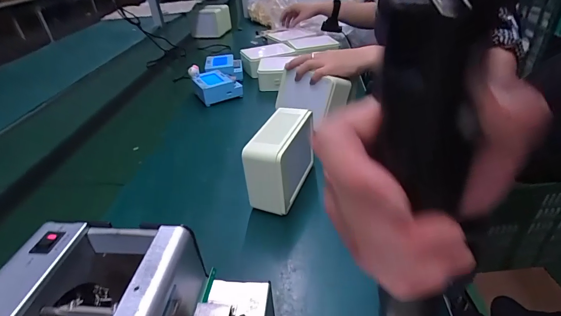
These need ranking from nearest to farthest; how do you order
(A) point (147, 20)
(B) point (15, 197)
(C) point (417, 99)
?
(B) point (15, 197) < (C) point (417, 99) < (A) point (147, 20)

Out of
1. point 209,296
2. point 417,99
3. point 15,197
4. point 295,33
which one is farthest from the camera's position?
point 295,33

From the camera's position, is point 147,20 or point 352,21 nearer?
point 352,21

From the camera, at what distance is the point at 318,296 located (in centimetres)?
34.6

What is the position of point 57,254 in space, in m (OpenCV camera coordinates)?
(-0.158, 0.068, 0.225)

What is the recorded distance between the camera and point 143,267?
21.2 centimetres

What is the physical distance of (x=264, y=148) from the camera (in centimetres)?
40.7

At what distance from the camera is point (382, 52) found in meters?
0.56

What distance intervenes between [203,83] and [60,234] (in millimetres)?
558

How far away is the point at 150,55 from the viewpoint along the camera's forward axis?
106.0 cm

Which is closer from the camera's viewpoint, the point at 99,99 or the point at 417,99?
the point at 417,99

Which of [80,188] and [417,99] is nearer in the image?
[80,188]

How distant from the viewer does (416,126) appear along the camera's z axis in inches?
26.06

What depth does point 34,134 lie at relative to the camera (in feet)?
3.35

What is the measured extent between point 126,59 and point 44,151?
0.41 meters

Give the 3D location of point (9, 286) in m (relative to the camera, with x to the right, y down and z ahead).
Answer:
(-0.176, 0.084, 0.207)

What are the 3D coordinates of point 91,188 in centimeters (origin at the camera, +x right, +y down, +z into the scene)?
(-32.1, 5.1, 53.8)

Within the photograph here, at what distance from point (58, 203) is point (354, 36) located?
1044mm

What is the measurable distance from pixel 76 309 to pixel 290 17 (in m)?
1.05

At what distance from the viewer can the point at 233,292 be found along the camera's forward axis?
0.869 feet

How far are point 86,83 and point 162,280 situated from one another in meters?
1.06

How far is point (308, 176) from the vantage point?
518 millimetres

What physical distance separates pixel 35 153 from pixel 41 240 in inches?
40.30
